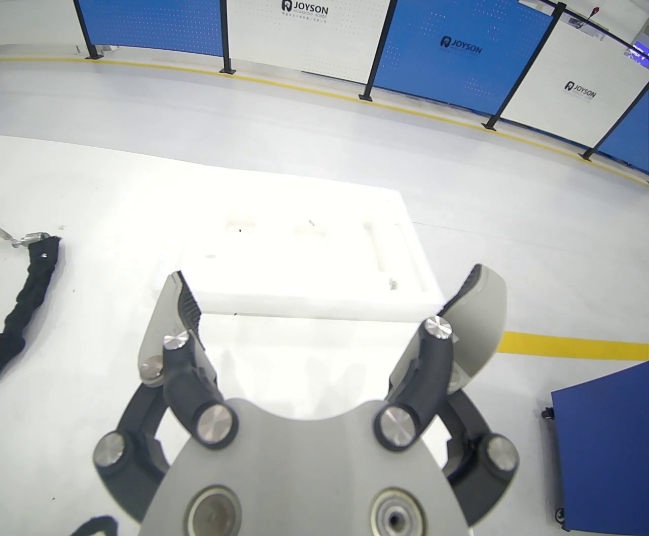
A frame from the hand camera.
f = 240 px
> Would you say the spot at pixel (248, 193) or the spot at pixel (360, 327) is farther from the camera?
The spot at pixel (248, 193)
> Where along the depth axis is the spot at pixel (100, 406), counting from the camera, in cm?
18.2 cm
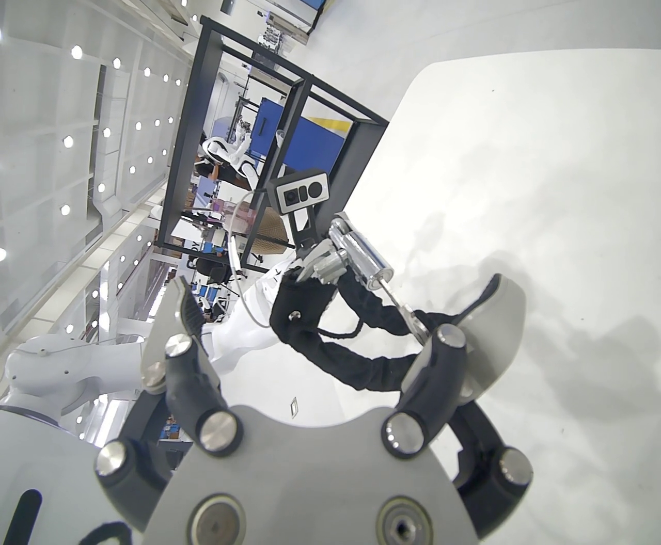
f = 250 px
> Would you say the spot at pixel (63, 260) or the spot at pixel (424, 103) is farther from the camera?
The spot at pixel (63, 260)
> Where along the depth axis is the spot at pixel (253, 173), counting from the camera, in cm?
311.4 cm
